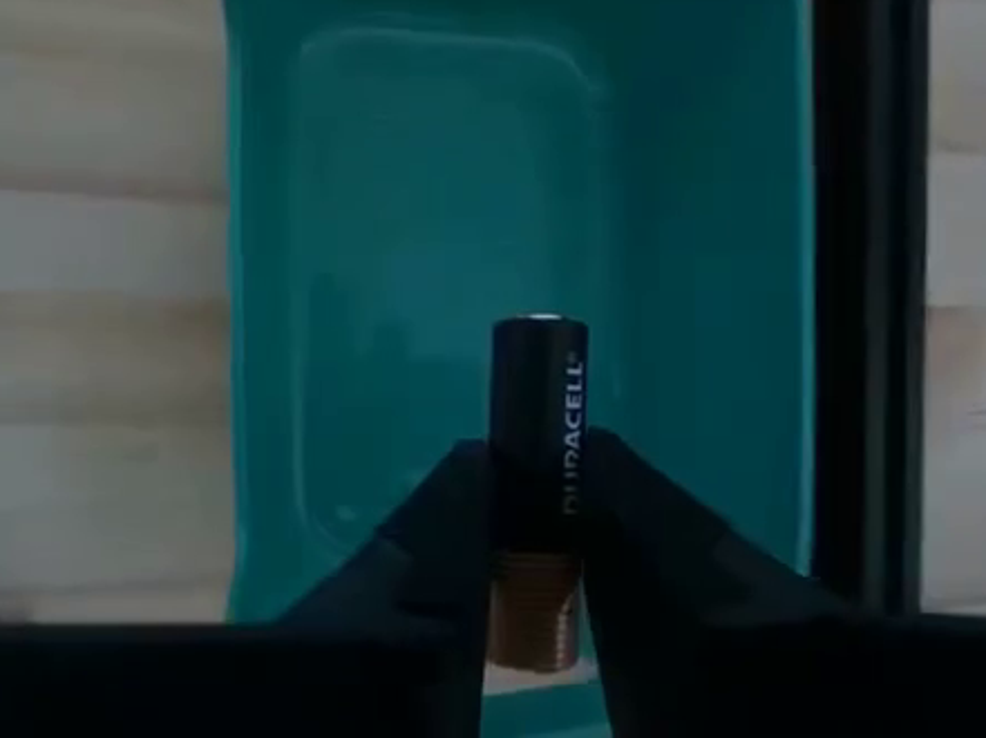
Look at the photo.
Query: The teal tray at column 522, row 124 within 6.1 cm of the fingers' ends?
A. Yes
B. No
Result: B
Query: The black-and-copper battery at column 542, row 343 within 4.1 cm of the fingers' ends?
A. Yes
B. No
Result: A
